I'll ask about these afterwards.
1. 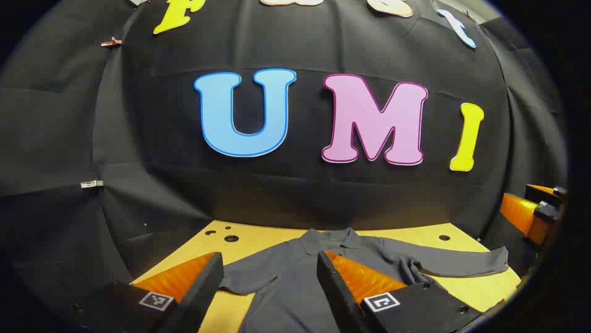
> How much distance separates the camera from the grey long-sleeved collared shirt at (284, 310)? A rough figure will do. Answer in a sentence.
I'd estimate 12 in.
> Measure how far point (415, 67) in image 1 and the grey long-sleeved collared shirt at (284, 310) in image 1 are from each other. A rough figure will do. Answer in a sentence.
The distance is about 34 in.
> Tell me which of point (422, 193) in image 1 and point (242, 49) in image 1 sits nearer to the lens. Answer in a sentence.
Point (242, 49) in image 1 is closer to the camera.
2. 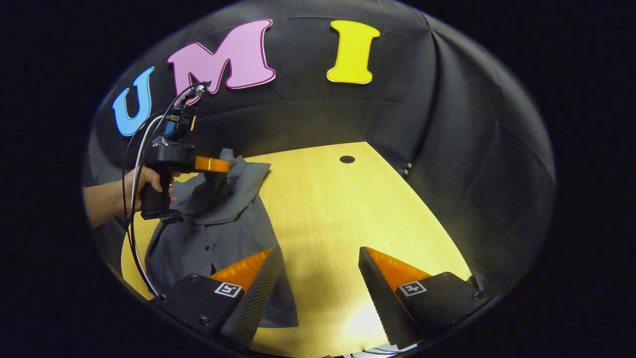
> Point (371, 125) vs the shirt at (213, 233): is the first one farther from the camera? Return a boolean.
True
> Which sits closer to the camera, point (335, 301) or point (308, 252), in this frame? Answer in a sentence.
Point (335, 301) is closer.
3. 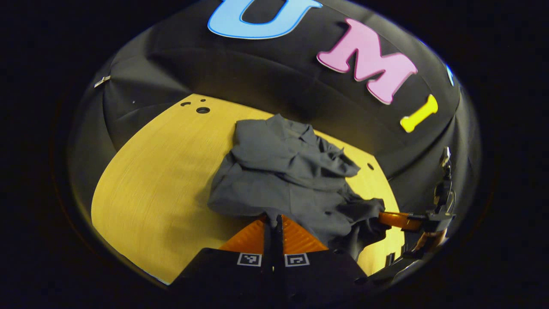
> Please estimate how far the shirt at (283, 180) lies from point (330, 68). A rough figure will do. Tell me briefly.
Roughly 16 in.
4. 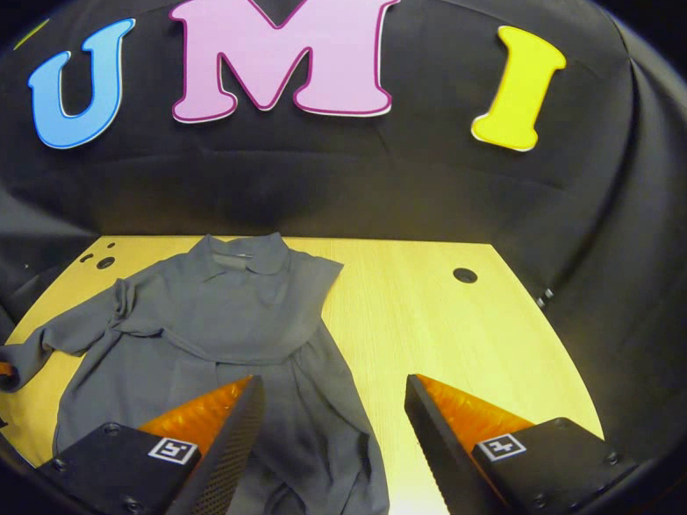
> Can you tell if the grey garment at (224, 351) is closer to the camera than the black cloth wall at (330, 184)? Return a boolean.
True
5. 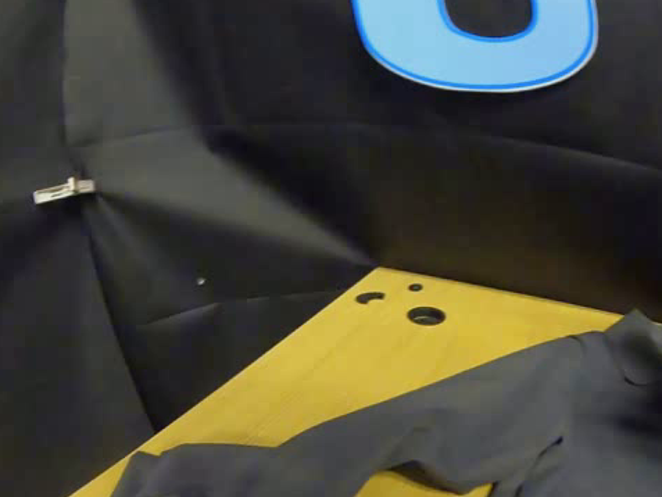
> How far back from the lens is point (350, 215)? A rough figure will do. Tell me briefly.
Estimated at 28 in.
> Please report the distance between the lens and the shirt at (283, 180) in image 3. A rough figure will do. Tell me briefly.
Roughly 13 in from the viewpoint.
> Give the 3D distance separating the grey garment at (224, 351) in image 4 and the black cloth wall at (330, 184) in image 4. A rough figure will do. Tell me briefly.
About 15 in apart.
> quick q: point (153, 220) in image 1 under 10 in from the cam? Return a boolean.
False
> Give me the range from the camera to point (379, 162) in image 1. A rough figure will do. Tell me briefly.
24 in.
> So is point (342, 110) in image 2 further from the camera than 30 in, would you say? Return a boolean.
False
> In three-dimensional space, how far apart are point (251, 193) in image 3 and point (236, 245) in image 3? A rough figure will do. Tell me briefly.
approx 8 in
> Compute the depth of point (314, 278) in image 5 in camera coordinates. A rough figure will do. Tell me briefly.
Maybe 30 in.
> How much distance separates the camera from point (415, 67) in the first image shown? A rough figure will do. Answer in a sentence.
The camera is 20 in from point (415, 67) in the first image shown.
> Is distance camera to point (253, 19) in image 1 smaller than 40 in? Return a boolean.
True
